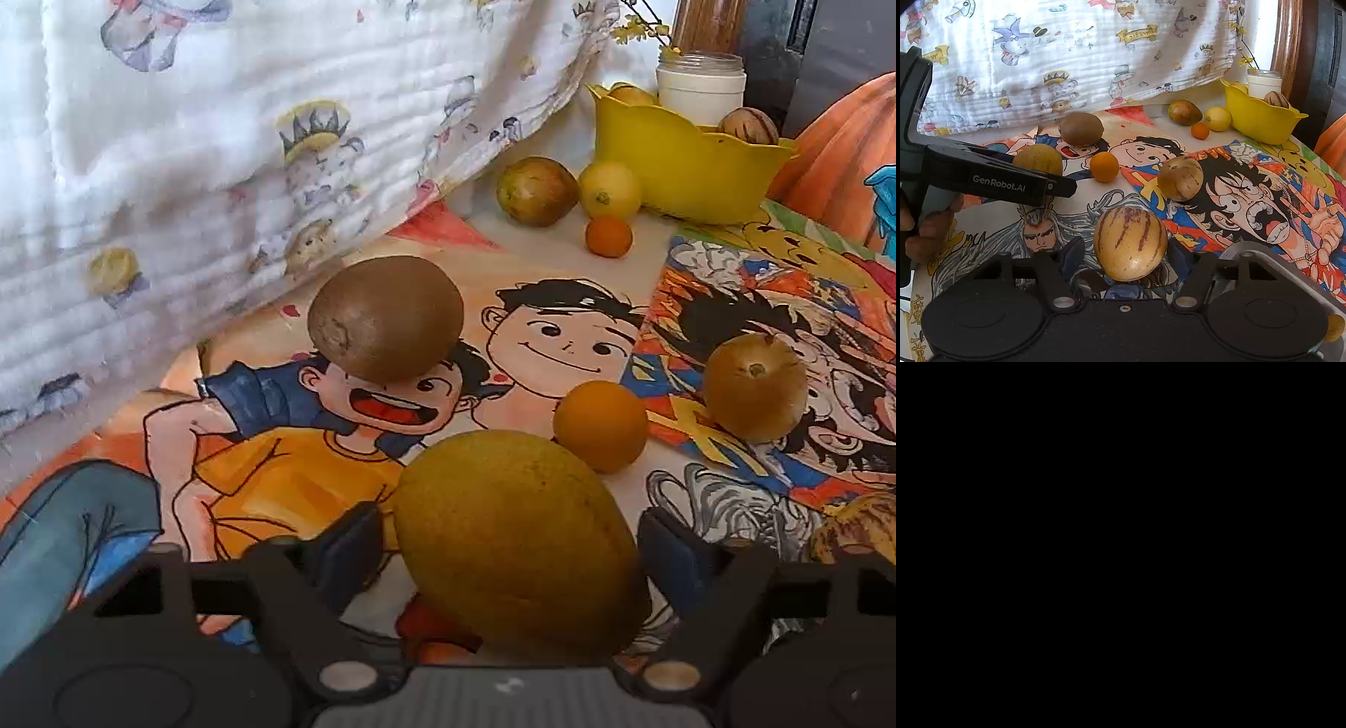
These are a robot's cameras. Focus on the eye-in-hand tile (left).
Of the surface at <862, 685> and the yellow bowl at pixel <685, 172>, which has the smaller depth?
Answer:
surface at <862, 685>
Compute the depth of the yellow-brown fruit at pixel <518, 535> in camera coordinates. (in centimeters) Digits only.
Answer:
11.1
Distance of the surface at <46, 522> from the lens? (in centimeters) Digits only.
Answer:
13.4
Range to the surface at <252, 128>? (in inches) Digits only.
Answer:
5.7
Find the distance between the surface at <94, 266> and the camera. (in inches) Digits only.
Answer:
4.7
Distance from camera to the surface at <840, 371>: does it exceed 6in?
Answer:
yes
